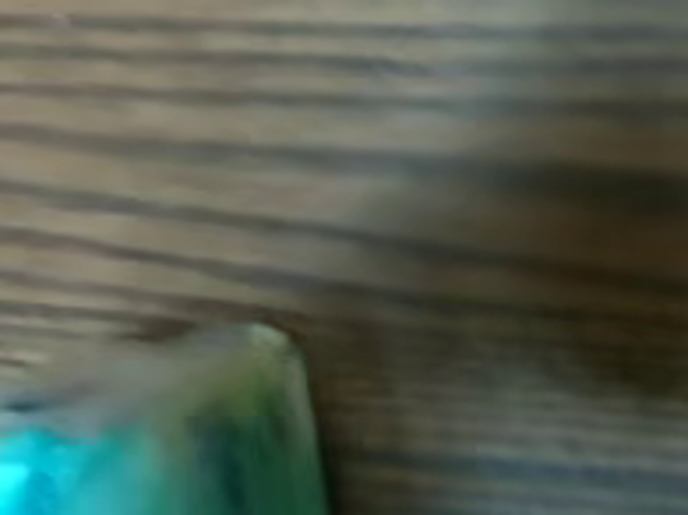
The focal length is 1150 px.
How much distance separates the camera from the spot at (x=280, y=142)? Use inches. 5.4
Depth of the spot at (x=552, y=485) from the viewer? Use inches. 5.2
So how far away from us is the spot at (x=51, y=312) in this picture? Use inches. 5.9
